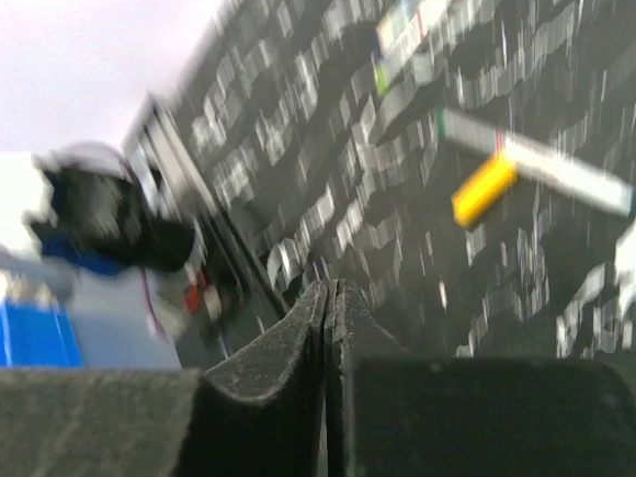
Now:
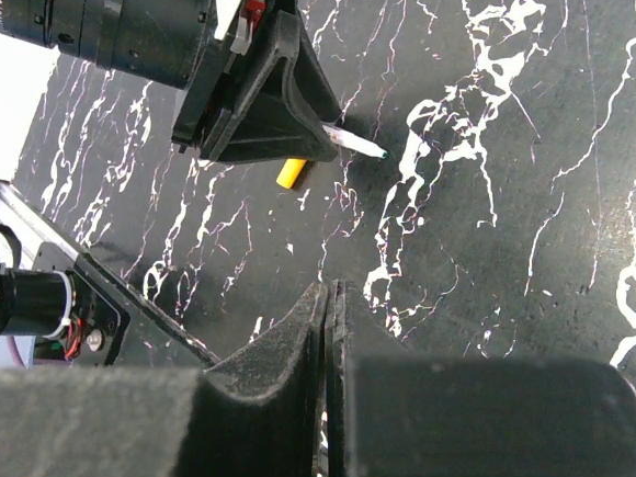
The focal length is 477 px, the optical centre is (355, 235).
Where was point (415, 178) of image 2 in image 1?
[631, 264]
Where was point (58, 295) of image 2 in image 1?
[187, 240]
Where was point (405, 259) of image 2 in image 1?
hidden
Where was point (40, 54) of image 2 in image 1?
out of view
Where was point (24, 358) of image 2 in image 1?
[146, 282]
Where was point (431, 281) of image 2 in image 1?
hidden
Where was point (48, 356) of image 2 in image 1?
[166, 290]
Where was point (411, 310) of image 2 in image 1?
hidden
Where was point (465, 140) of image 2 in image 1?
out of view
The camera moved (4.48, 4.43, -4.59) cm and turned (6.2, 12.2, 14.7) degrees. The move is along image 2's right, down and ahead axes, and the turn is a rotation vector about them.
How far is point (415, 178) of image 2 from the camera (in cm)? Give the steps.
Match in image 1: (631, 264)
Lens distortion: small
Corrected for the turn = (631, 264) rotated by (-6.2, -12.2, -14.7) degrees = (515, 258)
Shift in x = 515 - 415 = 100 px
Pixels from centre = 515 - 355 = 160 px
Depth = (focal length × move right - pixels from centre × move ahead) / shift = (477 × 4.48 - 160 × (-4.59)) / 100 = (2136.96 - (-734.4)) / 100 = 2871.36 / 100 = 28.7 cm
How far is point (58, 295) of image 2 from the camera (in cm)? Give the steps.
Match in image 1: (187, 240)
Lens distortion: small
Corrected for the turn = (187, 240) rotated by (-6.2, -12.2, -14.7) degrees = (74, 357)
Shift in y = 357 - 295 = 62 px
Pixels from centre = 357 - 235 = 122 px
Depth = (focal length × move down - pixels from centre × move ahead) / shift = (477 × 4.43 - 122 × (-4.59)) / 62 = (2113.11 - (-559.98)) / 62 = 2673.09 / 62 = 43.1 cm
